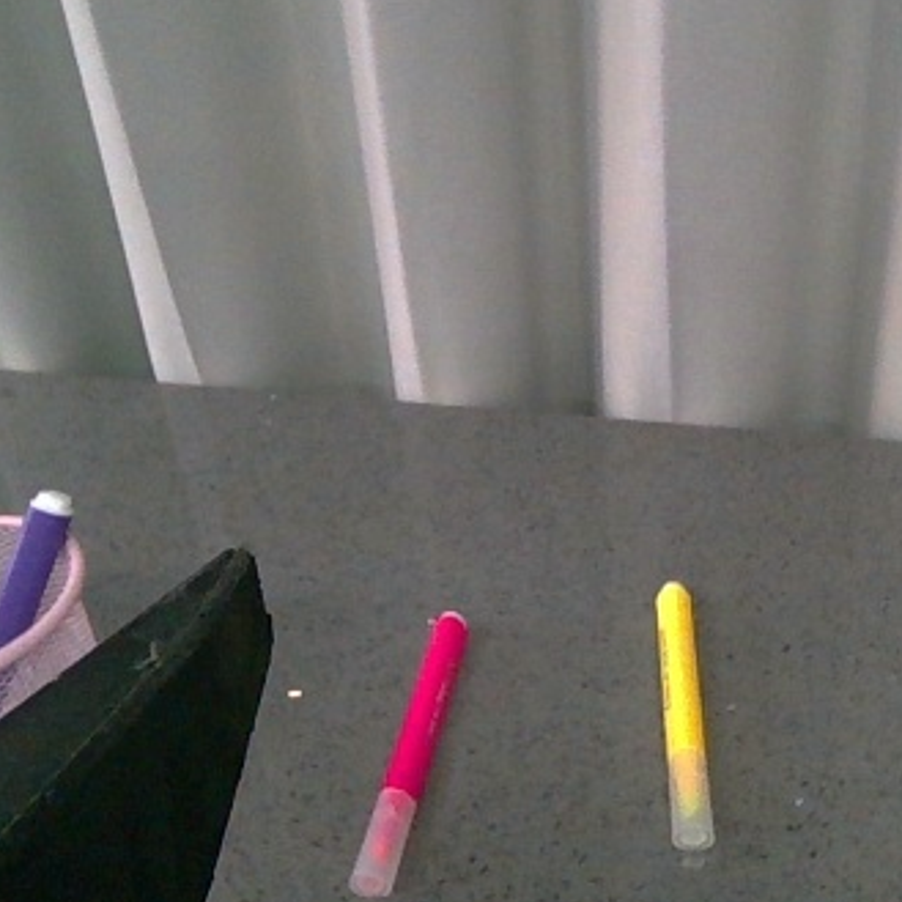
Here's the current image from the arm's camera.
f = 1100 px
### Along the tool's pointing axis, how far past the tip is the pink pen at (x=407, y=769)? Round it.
21 centimetres.

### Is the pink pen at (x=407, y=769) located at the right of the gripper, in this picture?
No.

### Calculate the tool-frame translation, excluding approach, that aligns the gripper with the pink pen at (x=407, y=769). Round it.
Left by 9 centimetres and down by 29 centimetres.

